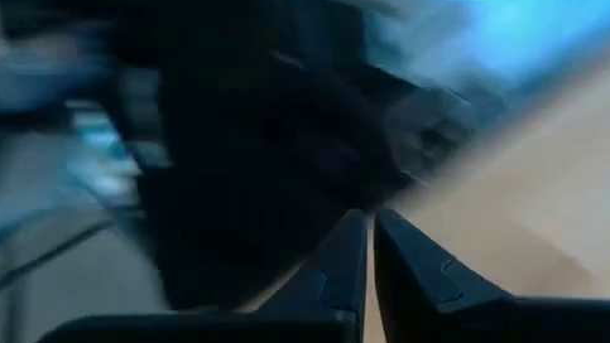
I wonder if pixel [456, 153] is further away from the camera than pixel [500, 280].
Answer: Yes.
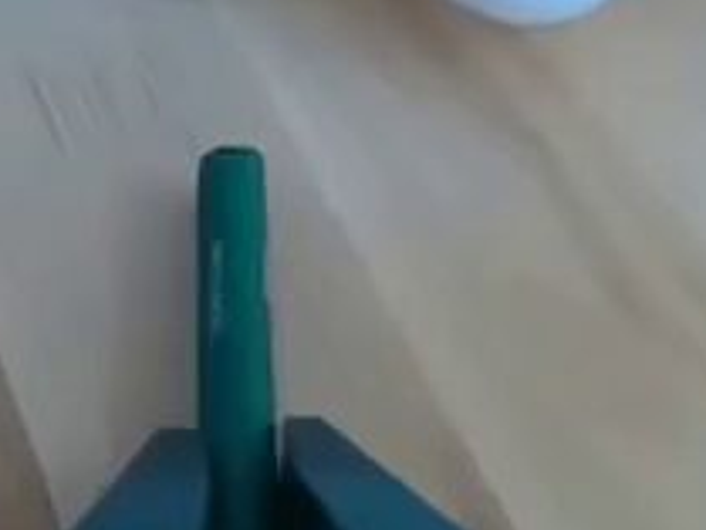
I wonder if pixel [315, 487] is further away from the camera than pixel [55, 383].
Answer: No.
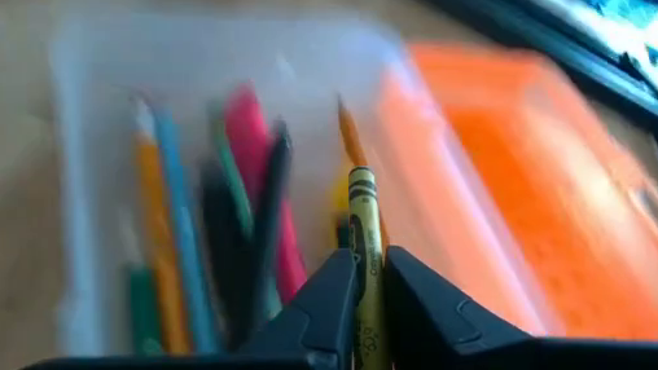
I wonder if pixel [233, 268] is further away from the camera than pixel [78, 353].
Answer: Yes.
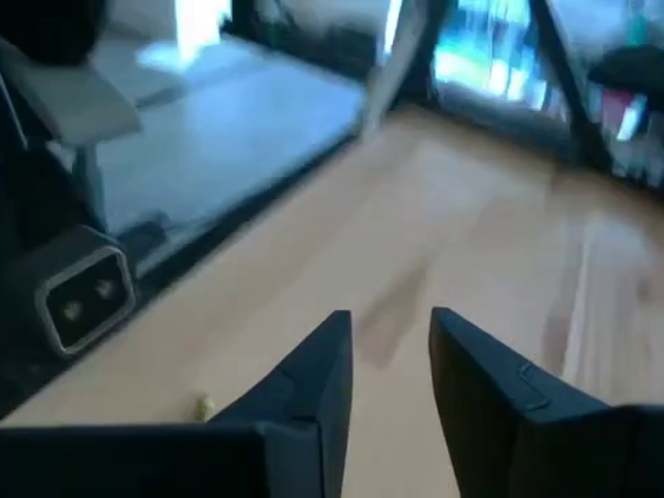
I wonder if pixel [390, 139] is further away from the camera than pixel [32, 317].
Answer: Yes.
